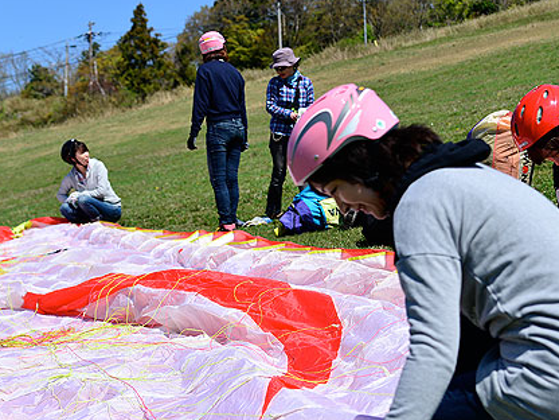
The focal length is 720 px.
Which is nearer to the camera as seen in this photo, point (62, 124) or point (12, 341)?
point (12, 341)

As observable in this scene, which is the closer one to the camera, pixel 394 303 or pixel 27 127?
pixel 394 303

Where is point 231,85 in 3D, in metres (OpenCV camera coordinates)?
(-0.52, -1.34, 7.79)

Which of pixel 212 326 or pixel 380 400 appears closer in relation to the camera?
pixel 380 400

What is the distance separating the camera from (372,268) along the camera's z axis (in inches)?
201

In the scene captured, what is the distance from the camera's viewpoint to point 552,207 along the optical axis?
216 centimetres

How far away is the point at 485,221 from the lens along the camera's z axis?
205cm

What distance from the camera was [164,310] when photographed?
4.72 m

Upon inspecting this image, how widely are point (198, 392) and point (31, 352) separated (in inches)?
59.4

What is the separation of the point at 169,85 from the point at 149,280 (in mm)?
41702

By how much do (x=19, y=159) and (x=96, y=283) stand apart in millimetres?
24555

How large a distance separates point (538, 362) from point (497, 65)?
22076 mm

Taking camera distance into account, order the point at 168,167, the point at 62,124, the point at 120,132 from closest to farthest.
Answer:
the point at 168,167 < the point at 120,132 < the point at 62,124

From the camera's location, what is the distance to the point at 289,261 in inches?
215

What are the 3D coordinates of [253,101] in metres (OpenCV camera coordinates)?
(-1.10, -4.55, 30.34)

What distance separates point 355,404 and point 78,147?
6.39 m

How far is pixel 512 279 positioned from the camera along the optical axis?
6.79 ft

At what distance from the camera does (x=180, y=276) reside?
520cm

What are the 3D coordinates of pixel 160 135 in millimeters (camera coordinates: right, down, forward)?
(-4432, -2780, 26893)

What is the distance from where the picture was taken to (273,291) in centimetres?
476

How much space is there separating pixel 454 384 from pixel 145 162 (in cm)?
1827

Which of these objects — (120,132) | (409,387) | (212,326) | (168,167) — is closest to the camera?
(409,387)

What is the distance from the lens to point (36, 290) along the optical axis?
5.80 meters
